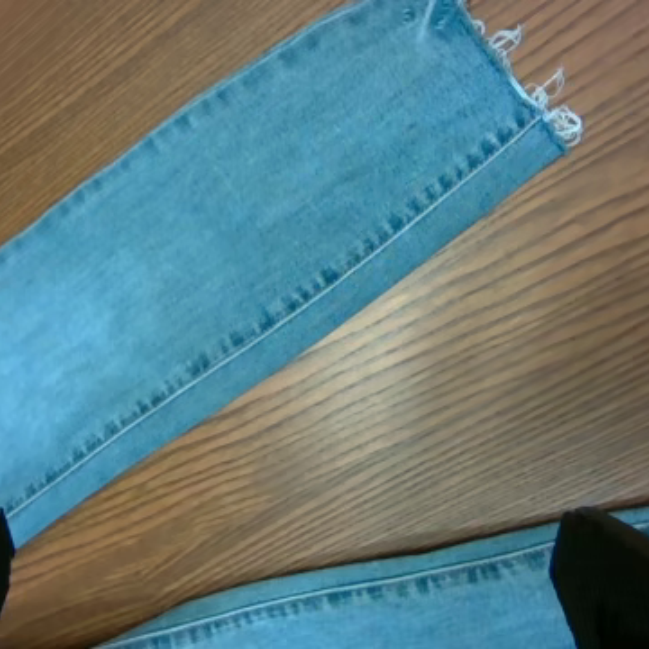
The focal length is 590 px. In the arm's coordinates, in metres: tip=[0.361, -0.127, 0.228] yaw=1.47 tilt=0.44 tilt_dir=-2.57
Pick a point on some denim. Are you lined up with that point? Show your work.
Denim: pixel (305, 182)
Going straight down, the gripper lands at: (406, 351)
Gap right in the picture ≈ -0.059 m
Gap up in the picture ≈ 0.094 m
Picture right, in the arm's axes = (cos(yaw), sin(yaw)) = (cos(1.47), sin(1.47)) = (0.101, 0.995)
Picture up, in the arm's axes = (-sin(yaw), cos(yaw)) = (-0.995, 0.101)
Move = gap right × picture right + gap up × picture up = -0.059 × (0.101, 0.995) + 0.094 × (-0.995, 0.101) = (-0.099, -0.049) m
Goal = tip + move = (0.361, -0.127) + (-0.099, -0.049) = (0.262, -0.176) m
Length of the move = √((-0.099)² + (-0.049)²) = 0.110 m
Lined up (within 0.02 m)? 0.110 ≥ 0.02, so no
